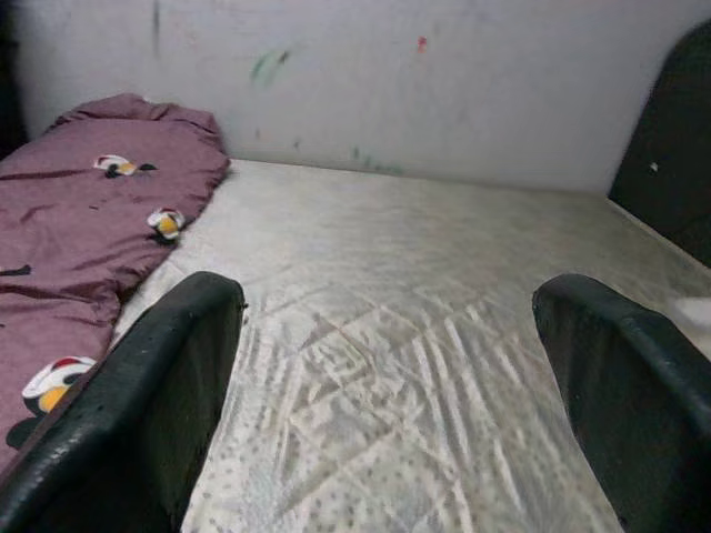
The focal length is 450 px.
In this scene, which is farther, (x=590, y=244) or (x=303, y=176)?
(x=303, y=176)

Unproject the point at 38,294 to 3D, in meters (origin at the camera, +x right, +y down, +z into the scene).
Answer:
(-0.465, 0.048, 0.665)

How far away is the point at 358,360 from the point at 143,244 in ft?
1.54

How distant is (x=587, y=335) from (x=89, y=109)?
146.9 centimetres

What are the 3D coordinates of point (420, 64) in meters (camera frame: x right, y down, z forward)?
(0.188, -0.566, 1.298)

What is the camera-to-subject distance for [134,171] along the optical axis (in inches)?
43.59

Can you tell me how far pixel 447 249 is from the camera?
1.03 metres

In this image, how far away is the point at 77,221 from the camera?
874 mm

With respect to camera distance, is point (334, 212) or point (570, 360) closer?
point (570, 360)

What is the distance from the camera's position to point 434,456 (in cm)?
54.6

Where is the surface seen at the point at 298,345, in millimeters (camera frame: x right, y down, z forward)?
(-86, 127, 688)

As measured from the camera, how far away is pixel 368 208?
117.8 centimetres

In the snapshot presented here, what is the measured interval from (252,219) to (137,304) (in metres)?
0.37

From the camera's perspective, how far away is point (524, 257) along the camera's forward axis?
1.04 metres

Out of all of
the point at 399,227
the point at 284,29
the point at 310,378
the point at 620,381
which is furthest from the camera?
the point at 284,29

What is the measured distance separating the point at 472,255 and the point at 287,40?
79.2 cm

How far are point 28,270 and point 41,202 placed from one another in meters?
0.27

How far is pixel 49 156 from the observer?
3.533 feet

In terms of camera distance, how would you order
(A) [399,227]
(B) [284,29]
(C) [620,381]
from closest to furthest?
(C) [620,381], (A) [399,227], (B) [284,29]

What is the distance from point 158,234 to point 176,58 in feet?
2.14

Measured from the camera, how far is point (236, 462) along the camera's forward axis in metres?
0.51

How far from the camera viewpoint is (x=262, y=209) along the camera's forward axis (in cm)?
109.2

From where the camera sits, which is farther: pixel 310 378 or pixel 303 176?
pixel 303 176
